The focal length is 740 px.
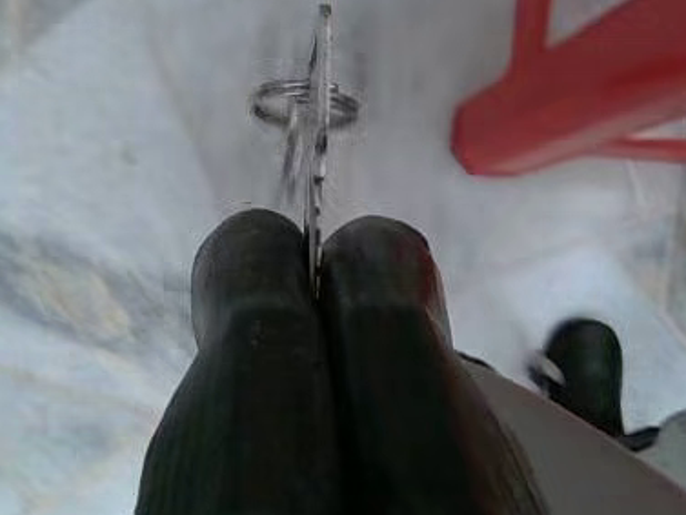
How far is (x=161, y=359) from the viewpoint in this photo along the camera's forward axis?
2.063 ft

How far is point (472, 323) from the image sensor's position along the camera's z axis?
66.7 cm

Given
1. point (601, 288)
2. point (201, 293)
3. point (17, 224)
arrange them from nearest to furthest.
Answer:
point (201, 293) < point (17, 224) < point (601, 288)

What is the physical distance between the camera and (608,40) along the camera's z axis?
455mm

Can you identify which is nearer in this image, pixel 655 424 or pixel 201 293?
pixel 201 293

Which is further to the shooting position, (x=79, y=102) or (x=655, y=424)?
(x=655, y=424)

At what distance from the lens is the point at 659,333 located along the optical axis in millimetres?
699

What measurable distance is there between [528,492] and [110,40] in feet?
2.057

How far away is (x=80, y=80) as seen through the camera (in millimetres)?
613

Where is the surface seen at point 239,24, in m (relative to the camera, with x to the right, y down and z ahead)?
(-0.091, -0.204, 0.632)

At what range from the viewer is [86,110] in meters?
0.614

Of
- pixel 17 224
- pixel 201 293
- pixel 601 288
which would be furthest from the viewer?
pixel 601 288

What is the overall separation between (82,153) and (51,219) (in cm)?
6.3

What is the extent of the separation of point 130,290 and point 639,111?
41.2 centimetres

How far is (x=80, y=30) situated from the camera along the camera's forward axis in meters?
0.612

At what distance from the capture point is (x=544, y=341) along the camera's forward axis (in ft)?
2.228

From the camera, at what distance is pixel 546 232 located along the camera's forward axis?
26.63 inches

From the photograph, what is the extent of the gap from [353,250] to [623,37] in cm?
40.9

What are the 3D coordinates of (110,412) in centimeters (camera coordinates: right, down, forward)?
(-20.1, 13.4, 62.3)

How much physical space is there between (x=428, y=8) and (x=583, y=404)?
0.368 meters

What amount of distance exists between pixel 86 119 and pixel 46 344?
0.198 meters

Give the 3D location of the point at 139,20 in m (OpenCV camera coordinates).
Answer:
(-0.177, -0.206, 0.619)
